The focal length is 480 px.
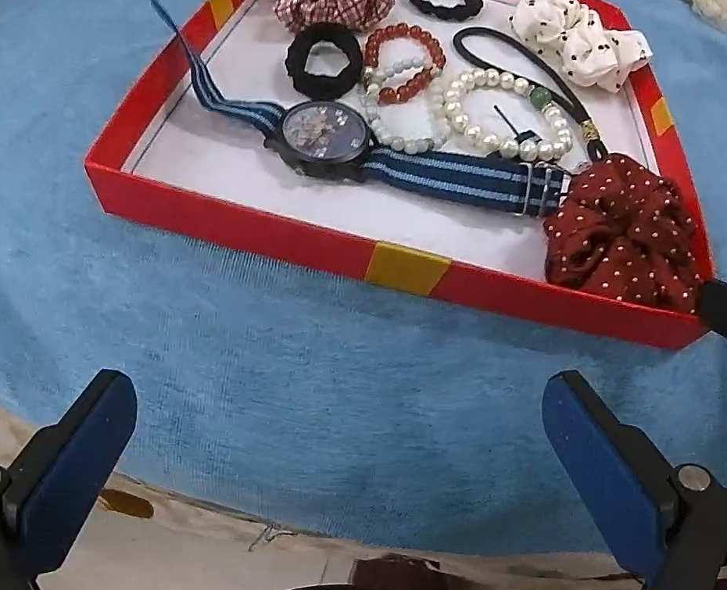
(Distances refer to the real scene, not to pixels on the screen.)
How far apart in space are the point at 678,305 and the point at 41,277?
25.8 cm

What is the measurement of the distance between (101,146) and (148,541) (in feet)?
2.407

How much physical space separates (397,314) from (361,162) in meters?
0.064

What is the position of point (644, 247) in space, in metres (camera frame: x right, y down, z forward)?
(0.111, -0.016, 0.167)

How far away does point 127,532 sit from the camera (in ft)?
2.179

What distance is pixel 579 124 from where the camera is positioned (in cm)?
22.9

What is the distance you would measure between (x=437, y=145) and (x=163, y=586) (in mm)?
781

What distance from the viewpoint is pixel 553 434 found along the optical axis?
107 mm

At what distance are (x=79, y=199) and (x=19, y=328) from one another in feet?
0.206

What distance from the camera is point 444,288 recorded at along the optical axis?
17.0 cm

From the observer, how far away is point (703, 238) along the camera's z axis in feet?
0.583

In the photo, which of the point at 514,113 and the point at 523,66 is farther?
the point at 523,66

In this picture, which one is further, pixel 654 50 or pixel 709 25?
pixel 709 25

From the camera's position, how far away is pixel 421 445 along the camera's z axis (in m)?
0.162

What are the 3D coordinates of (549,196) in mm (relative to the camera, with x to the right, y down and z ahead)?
(76, -38, 183)

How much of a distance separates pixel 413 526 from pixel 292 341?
8.1 cm

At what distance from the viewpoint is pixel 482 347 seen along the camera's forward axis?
6.89 inches

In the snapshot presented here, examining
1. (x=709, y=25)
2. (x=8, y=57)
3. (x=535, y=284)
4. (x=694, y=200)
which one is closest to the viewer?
(x=535, y=284)

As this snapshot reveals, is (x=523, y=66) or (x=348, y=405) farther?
(x=523, y=66)

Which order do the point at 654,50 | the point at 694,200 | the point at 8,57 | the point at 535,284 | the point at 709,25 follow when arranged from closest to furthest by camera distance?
the point at 535,284
the point at 694,200
the point at 8,57
the point at 654,50
the point at 709,25

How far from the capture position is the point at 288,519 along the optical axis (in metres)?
0.159

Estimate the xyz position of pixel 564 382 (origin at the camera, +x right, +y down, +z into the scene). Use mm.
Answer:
(46, 21, 103)

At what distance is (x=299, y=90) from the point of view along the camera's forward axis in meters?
0.212
